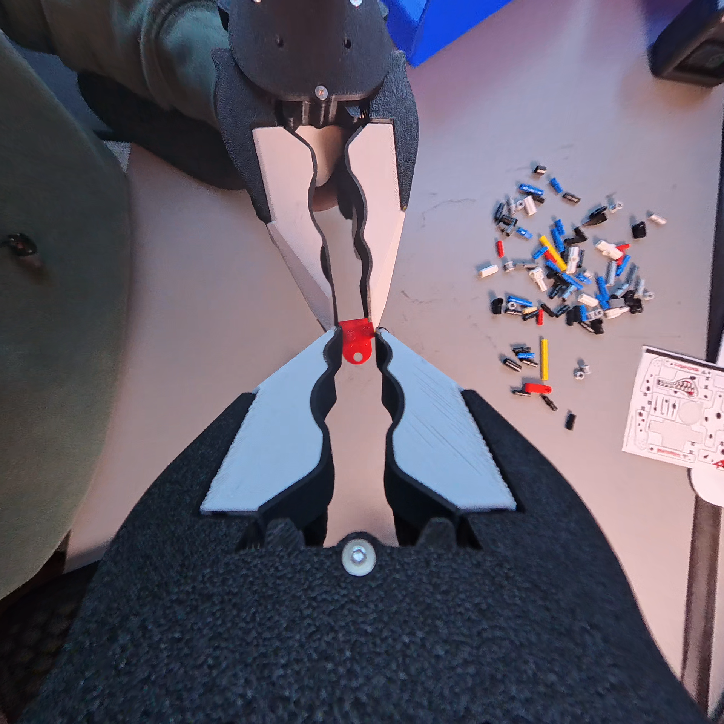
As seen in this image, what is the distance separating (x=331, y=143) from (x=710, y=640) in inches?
21.76

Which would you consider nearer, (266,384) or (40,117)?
(266,384)

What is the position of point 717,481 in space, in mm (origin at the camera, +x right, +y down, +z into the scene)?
(353, 119, 302)

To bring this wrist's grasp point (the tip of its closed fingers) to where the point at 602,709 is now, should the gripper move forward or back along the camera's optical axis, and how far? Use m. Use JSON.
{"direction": "back", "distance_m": 0.115}

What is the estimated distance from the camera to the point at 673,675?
43mm

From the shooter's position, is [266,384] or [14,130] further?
[14,130]

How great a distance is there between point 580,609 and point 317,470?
0.052 metres

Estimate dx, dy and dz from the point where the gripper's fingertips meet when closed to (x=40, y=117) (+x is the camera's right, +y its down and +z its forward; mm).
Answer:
(-217, -150, 52)

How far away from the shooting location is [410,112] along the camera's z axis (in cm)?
15.0

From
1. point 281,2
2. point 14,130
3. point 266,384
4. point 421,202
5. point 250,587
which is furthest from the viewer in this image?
point 421,202

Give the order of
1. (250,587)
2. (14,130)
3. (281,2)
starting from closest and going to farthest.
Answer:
(250,587) → (281,2) → (14,130)

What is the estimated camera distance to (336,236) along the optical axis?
286mm

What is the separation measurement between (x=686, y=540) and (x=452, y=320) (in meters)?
0.320

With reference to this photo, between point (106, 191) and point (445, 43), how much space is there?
33.5cm

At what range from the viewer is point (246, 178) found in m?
0.139

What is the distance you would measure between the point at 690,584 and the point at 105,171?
65.5cm

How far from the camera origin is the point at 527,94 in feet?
0.996

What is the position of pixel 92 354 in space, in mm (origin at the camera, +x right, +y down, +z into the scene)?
(-205, -6, 230)

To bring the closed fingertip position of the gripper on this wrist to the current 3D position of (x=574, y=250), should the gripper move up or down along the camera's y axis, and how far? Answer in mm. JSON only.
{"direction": "up", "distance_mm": 94}

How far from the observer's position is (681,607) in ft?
0.982

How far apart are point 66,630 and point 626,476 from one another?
0.507 metres

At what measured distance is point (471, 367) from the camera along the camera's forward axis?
292 mm

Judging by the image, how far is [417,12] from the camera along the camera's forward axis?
0.796 feet

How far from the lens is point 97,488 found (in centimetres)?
26.4

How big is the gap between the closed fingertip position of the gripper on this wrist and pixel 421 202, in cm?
20.6

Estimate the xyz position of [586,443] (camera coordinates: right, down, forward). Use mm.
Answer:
(221, 80, 298)

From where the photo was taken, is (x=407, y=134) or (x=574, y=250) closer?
(x=407, y=134)
